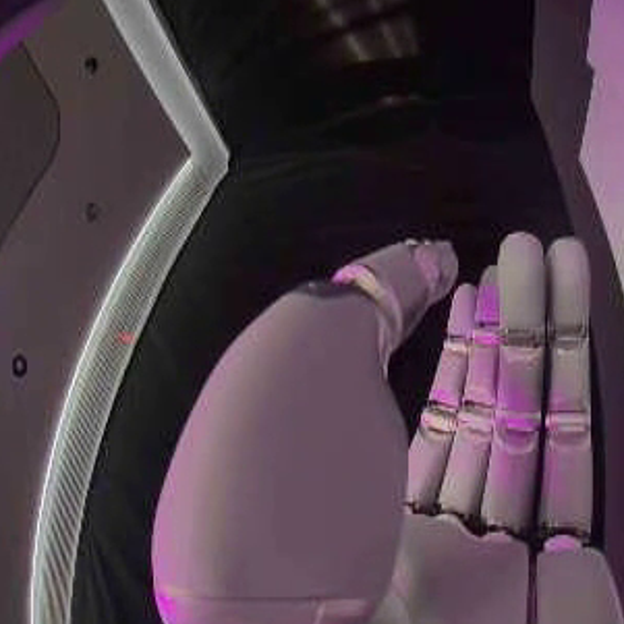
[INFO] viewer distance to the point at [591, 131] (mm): 215
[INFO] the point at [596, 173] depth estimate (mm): 216
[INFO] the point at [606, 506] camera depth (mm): 148
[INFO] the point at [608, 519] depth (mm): 139
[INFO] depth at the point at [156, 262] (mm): 1634
